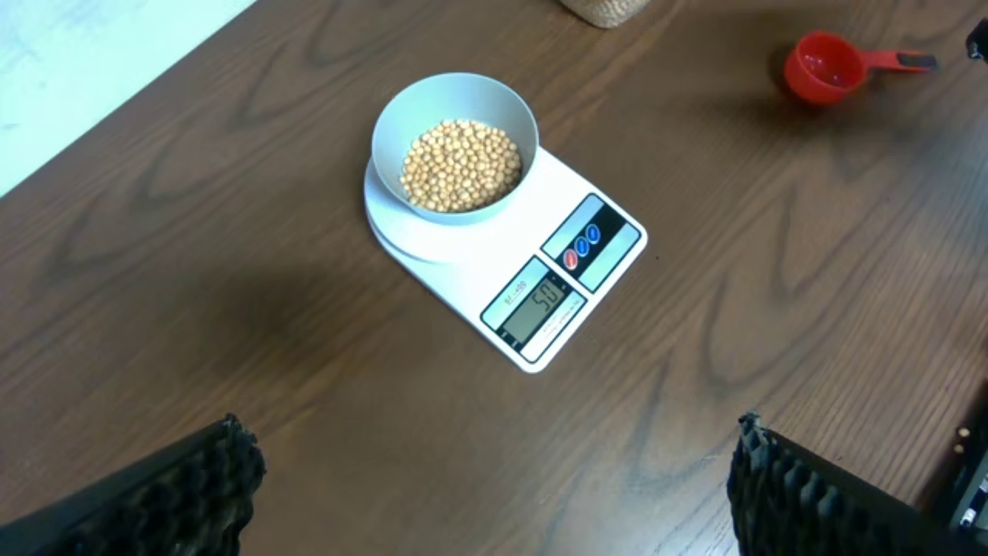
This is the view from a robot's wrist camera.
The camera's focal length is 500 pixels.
Estimate how much forward motion is left before the fingertips come level with the bowl @ (451, 94).
A: 347 mm B: 724 mm
Answer: A
What move in the plane at right angles to the fingers makes the tool tip face the bowl @ (451, 94) head-on?
A: left: 36 mm, up: 28 mm B: left: 36 mm, down: 28 mm C: right: 36 mm, down: 28 mm D: right: 36 mm, up: 28 mm
Answer: A
Tell me how far into the scene the display @ (522, 323) sits, measured from the camera.
A: 387 mm B: 828 mm
Answer: A
How big is the sideways gap from the hand to the scale @ (522, 269), and which way?
A: right: 20 mm B: left: 20 mm
Answer: A
How far left or right should I steer the arm to line up with the display @ (522, 323)?
A: left: 20 mm B: right: 20 mm
Answer: B
Along the tool's pointing axis, how far past the tip is the scale @ (522, 269)?
A: 101 mm B: 289 mm C: 171 mm D: 487 mm
Answer: B
